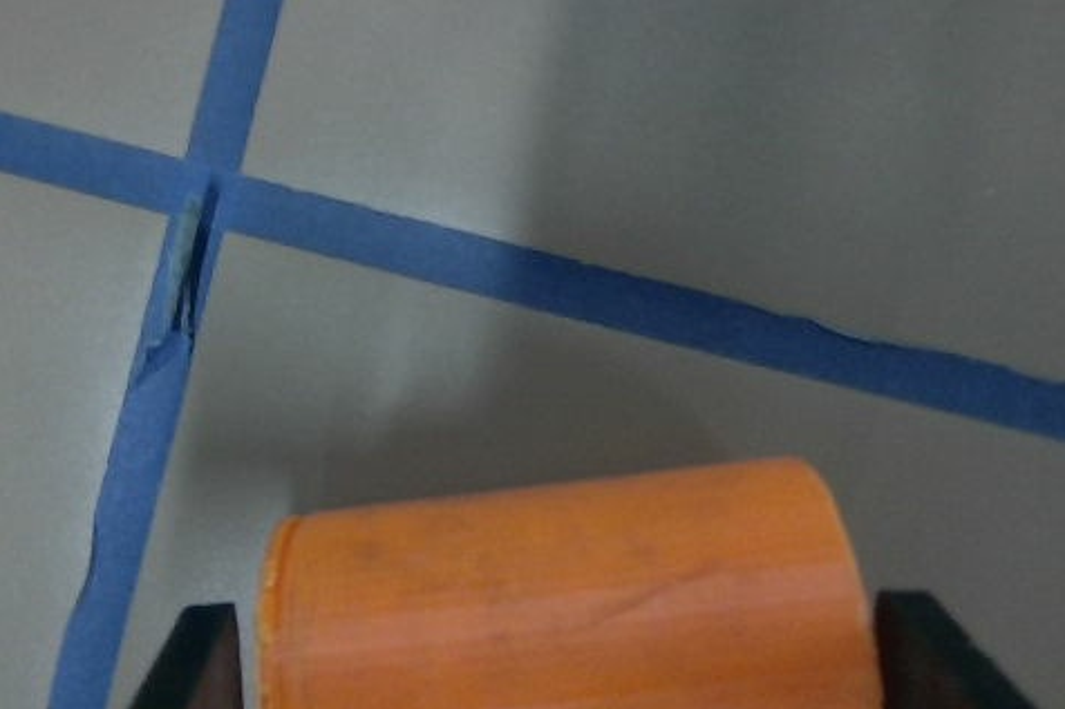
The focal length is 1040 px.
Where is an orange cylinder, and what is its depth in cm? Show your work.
Pixel: (564, 591)
Opposite edges: (260, 621), (871, 621)
Size in the image = 871 - 260 = 611 px
True size ≈ 8.1 cm
Depth = focal length · true size / size in the image = 1040 · 8.1 / 611 = 13.8 cm
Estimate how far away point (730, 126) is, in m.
0.18
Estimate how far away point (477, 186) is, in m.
0.18
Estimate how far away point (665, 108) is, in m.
0.18
